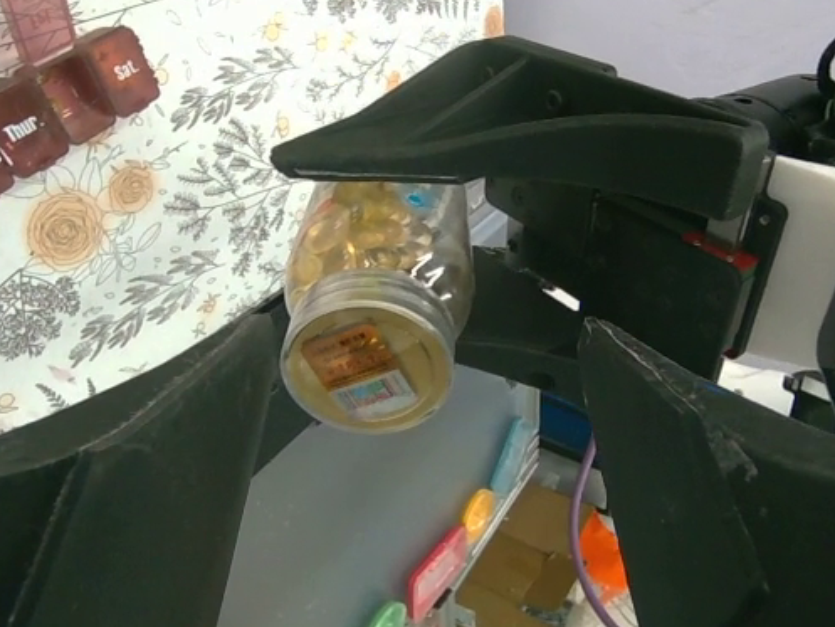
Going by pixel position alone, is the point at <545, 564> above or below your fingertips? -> In the camera image, the point at <545, 564> is below the fingertips.
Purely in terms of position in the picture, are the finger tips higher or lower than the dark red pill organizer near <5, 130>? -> In the picture, the finger tips appear lower than the dark red pill organizer near <5, 130>.
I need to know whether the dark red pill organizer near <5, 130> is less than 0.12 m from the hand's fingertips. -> Nope
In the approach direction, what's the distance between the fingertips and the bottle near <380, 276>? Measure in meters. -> The bottle near <380, 276>: 0.009 m.
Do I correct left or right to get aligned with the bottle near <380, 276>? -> left
